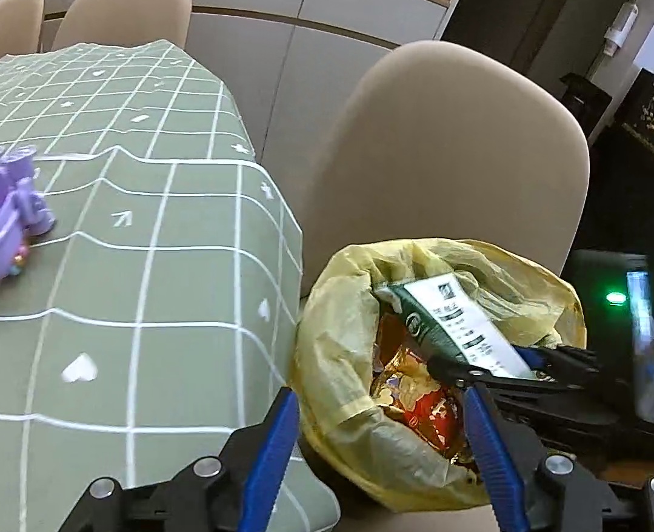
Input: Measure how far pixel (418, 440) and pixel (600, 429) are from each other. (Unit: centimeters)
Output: Approximately 10.8 cm.
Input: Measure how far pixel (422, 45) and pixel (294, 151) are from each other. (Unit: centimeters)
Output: Approximately 84.3 cm.
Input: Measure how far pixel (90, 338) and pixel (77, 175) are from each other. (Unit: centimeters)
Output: Approximately 13.7 cm.
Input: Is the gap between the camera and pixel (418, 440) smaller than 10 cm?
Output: No.
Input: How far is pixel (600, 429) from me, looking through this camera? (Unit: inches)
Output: Approximately 5.1 in.
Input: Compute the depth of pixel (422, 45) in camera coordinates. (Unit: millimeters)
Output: Approximately 452 mm.
